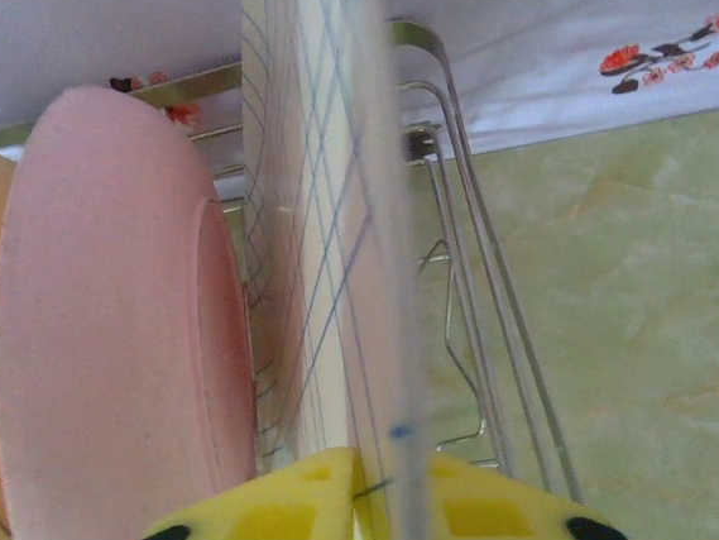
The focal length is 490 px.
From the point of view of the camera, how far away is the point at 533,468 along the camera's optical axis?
248 millimetres

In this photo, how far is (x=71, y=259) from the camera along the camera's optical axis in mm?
107

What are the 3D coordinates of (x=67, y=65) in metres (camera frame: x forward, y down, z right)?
(0.227, -0.094, -0.134)

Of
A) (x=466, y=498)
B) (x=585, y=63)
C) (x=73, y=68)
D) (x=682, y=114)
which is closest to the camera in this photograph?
(x=466, y=498)

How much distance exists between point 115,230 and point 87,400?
0.04 m

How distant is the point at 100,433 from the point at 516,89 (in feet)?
0.83

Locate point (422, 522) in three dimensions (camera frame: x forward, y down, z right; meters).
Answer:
(0.063, 0.033, 0.008)

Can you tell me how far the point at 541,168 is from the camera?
30.4 cm

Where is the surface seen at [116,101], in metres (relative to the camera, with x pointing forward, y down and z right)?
(0.142, -0.048, -0.070)

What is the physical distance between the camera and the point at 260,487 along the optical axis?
0.07 metres

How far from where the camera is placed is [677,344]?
255mm

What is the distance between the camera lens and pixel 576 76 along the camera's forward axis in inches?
10.26

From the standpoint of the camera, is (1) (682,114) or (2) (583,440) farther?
(1) (682,114)

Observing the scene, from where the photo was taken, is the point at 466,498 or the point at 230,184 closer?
the point at 466,498

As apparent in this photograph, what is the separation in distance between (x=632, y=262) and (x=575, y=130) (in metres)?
0.09

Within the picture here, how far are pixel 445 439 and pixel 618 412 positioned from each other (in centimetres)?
9.0

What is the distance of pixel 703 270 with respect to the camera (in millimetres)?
265

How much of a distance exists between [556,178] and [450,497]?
0.881 feet

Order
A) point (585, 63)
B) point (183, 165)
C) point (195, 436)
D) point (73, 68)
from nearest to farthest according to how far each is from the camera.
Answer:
point (195, 436), point (183, 165), point (73, 68), point (585, 63)

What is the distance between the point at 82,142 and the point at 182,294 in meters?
0.04

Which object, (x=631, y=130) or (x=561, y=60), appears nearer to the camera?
(x=561, y=60)

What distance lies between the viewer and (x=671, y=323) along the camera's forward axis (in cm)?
25.9

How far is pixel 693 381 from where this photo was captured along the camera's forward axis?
24.8 cm
